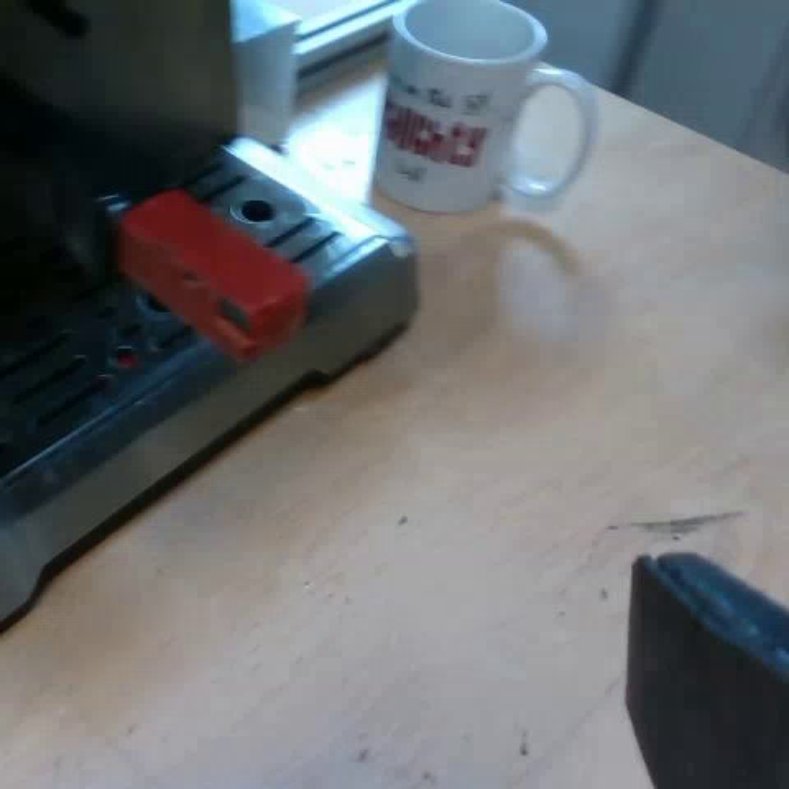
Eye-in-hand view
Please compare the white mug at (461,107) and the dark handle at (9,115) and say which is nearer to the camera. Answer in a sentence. Of the white mug at (461,107) and the dark handle at (9,115), the camera is closer to the dark handle.
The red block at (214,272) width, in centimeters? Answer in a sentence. The real-world width of the red block at (214,272) is close to 2.4 cm.
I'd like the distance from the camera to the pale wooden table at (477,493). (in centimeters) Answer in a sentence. Relative to the camera, the pale wooden table at (477,493) sits at a depth of 43.5 cm.
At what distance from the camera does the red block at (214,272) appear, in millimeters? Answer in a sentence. The red block at (214,272) is at a depth of 223 mm.
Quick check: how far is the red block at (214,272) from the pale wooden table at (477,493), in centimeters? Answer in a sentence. A straight line from the red block at (214,272) to the pale wooden table at (477,493) would be 24.4 cm long.
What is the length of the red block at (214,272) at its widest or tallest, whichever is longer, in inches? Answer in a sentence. The actual length of the red block at (214,272) is close to 1.9 in.
